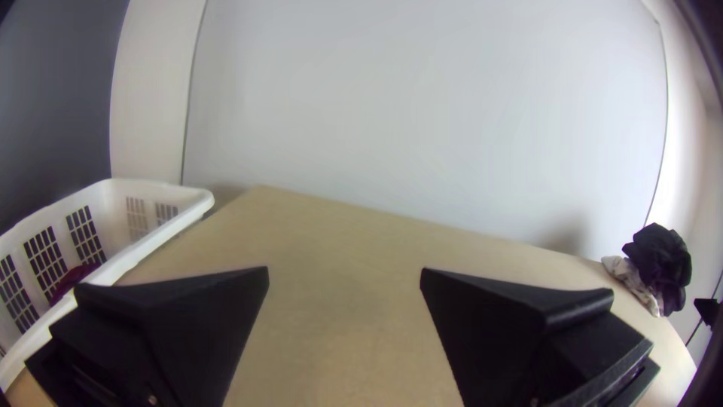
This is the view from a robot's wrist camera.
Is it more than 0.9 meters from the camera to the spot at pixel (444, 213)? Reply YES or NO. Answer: NO
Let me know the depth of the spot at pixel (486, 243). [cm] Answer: 49.3 centimeters
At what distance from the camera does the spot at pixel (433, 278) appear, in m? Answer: 0.094 meters
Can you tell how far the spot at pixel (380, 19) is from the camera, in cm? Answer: 51.2 centimeters
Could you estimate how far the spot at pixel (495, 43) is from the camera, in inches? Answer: 18.9 inches
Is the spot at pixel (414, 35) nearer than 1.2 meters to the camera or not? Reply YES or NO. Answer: YES
